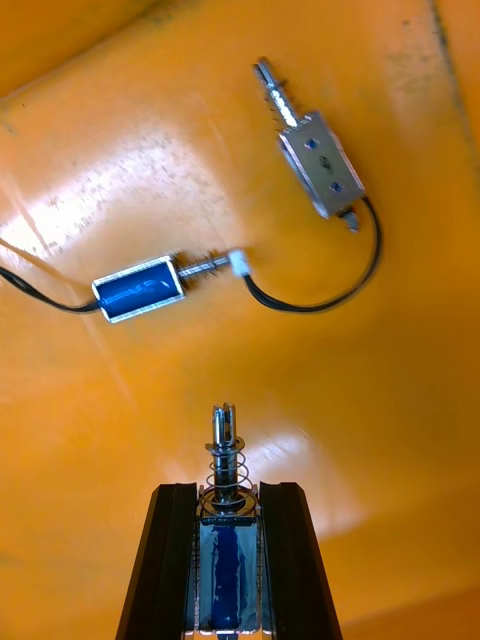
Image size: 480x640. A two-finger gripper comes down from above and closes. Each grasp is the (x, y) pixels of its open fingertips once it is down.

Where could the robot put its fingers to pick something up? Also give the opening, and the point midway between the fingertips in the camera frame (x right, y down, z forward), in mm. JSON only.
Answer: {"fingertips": [[218, 293], [283, 250]], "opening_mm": 27, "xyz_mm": [7, -13, 139]}

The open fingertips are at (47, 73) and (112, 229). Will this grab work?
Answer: No

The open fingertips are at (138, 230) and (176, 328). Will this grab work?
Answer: Yes

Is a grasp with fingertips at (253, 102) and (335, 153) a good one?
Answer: No

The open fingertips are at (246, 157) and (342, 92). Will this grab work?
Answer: Yes

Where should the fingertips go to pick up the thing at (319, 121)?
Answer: [[258, 179], [356, 116]]

